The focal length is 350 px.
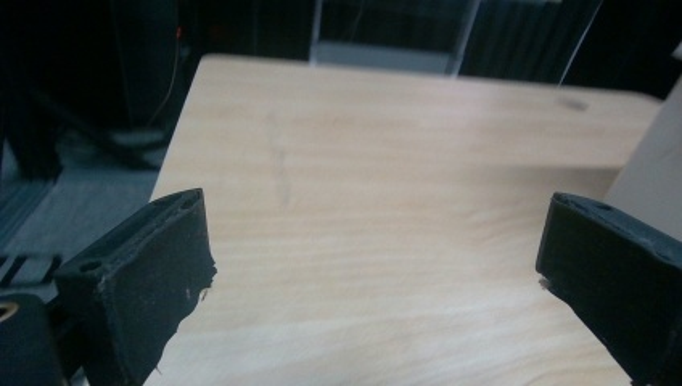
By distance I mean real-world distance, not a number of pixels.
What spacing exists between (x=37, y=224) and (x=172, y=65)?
2.833 feet

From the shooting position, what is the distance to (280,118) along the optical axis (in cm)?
36.4

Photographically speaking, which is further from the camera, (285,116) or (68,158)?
(68,158)

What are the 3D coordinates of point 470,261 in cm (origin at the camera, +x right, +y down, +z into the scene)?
(8.7, 4.6, 23.0)

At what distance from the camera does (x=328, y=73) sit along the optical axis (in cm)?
50.7

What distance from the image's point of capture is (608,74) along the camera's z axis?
1.764 metres

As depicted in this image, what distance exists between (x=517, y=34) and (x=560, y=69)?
32.5cm

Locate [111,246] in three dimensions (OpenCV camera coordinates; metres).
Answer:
(-0.042, 0.010, 0.064)

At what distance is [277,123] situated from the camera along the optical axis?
1.162 ft

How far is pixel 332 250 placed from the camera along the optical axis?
0.223 meters

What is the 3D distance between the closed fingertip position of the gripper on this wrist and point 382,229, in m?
0.136

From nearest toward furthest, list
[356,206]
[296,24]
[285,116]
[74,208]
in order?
[356,206] < [285,116] < [74,208] < [296,24]

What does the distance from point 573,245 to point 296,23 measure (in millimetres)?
1733

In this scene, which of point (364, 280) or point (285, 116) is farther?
point (285, 116)

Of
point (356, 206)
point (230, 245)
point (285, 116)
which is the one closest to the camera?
point (230, 245)

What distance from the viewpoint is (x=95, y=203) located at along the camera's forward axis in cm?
133.2

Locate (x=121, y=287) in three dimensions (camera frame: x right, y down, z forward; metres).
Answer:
(-0.038, 0.017, 0.060)

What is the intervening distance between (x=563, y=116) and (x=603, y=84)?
5.656 ft

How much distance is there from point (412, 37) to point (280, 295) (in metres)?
1.680

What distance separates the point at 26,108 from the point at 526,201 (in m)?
1.649

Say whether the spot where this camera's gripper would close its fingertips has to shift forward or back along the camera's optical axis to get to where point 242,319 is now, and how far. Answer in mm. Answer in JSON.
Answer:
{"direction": "forward", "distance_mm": 63}

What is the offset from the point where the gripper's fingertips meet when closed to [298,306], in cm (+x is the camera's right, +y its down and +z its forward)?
(-3.3, 5.4, 7.4)

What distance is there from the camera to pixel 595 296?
0.251 feet

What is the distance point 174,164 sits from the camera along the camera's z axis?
0.892 ft

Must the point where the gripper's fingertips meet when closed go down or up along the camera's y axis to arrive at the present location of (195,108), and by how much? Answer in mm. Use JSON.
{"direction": "up", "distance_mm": 92}

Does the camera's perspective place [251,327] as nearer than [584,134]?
Yes

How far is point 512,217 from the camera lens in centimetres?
27.8
